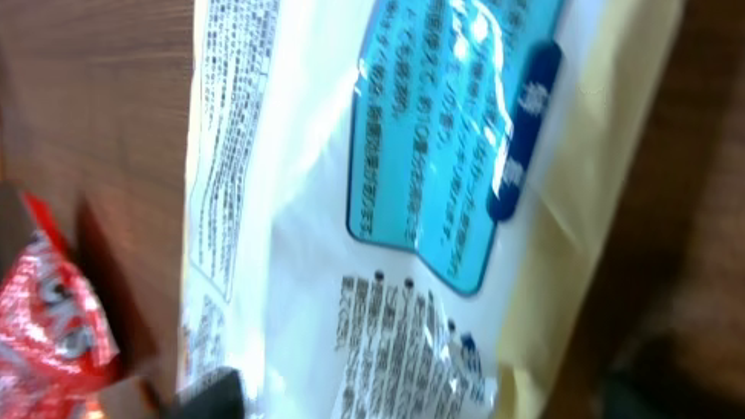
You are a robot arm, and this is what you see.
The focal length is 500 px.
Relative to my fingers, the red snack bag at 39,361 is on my left.
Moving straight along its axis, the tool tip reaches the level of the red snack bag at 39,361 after 14.3cm.
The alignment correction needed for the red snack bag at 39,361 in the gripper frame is 21.7cm left and 12.1cm down.
